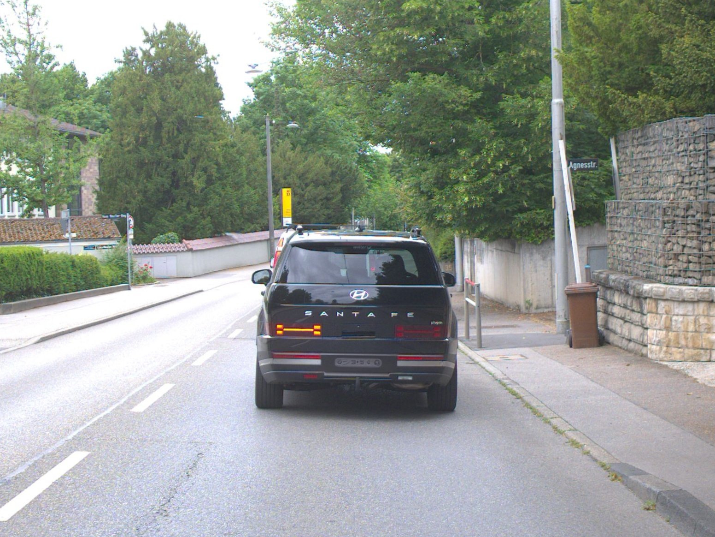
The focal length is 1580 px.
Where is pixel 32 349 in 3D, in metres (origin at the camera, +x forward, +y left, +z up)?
(26.44, 5.46, -1.36)

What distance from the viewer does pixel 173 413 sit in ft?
48.0

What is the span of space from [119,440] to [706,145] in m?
9.42

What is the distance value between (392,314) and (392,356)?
0.37 metres

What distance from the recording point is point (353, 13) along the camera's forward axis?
33263mm

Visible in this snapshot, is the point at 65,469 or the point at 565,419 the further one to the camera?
the point at 565,419

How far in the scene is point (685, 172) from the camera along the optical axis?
1980 cm

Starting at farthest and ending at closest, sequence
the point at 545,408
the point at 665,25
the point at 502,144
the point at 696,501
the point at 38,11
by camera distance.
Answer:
the point at 38,11
the point at 502,144
the point at 665,25
the point at 545,408
the point at 696,501

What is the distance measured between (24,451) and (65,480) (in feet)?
5.71

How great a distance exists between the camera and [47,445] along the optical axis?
1210cm

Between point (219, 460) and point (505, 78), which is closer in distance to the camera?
point (219, 460)

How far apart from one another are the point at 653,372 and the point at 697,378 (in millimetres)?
764

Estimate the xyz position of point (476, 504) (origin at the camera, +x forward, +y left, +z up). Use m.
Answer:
(9.75, -0.73, -1.44)

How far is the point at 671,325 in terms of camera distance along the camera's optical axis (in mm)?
19314

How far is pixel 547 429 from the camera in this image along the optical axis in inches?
551

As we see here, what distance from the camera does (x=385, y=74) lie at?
37.4 meters

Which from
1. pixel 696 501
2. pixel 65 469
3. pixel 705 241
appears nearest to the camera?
pixel 696 501

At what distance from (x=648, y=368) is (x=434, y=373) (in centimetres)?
578

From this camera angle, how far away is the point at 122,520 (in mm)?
8867

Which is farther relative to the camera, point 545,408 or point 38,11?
point 38,11

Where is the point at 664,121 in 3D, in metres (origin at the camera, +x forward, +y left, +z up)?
(21.19, -4.10, 1.95)

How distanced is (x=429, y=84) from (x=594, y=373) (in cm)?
1407

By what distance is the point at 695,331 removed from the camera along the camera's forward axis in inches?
742
